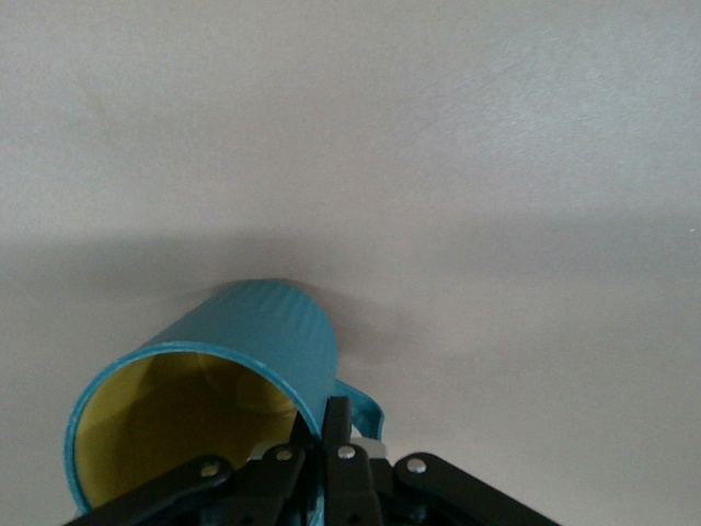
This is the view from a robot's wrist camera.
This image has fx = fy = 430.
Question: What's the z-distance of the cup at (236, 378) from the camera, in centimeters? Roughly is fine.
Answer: 22 cm

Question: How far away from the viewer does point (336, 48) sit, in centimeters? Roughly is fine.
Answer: 20 cm

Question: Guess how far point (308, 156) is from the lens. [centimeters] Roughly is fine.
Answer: 20 cm

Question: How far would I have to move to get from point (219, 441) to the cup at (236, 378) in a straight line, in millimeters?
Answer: 33 mm

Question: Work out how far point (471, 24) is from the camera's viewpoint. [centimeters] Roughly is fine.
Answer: 19 cm

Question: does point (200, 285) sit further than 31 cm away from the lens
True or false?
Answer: False

